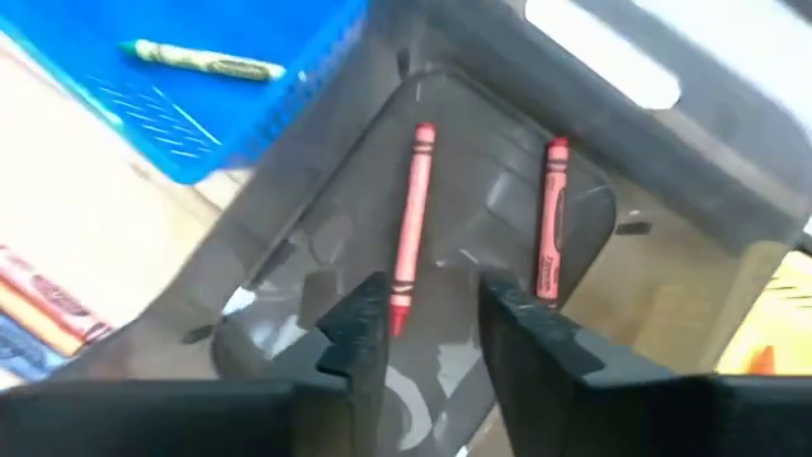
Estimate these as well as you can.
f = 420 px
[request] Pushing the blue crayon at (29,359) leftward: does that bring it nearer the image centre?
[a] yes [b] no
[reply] b
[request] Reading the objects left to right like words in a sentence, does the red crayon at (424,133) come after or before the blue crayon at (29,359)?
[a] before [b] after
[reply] b
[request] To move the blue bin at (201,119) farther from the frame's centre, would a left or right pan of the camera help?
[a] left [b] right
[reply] b
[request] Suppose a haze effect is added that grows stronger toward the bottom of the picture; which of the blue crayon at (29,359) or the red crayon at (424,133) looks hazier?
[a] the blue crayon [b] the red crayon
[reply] a
